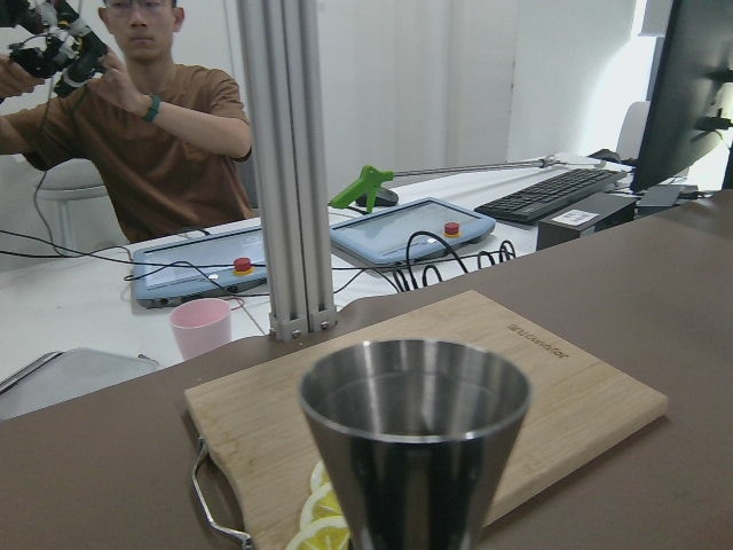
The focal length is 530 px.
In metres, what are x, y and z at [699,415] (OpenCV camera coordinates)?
(0.271, 0.112, 0.433)

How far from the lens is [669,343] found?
0.528 meters

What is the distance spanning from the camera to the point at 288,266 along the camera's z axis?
1.723 feet

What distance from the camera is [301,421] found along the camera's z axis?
42.1cm

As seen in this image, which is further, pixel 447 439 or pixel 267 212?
pixel 267 212

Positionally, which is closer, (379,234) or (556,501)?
(556,501)

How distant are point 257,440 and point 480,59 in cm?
229.0

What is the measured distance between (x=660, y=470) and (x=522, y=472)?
0.107 meters

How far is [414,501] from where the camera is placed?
0.575ft

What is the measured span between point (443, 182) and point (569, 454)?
43.00 inches

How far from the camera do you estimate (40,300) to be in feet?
2.972

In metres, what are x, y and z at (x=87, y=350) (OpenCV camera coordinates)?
(-0.362, 0.093, 0.688)

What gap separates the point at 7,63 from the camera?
0.988m

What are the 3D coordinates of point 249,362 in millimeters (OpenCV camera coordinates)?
(-114, 82, 516)

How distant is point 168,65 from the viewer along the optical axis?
49.86 inches

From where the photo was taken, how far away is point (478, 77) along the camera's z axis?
237.4 cm

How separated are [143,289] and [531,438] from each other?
682 mm

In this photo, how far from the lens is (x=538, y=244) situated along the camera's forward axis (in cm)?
96.7

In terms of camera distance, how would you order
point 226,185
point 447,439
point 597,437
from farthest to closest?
1. point 226,185
2. point 597,437
3. point 447,439

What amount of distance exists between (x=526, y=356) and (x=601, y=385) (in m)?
0.068

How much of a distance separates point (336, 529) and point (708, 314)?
478 millimetres

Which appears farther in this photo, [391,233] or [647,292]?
[391,233]

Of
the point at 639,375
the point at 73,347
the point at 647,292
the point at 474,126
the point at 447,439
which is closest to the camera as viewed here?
the point at 447,439
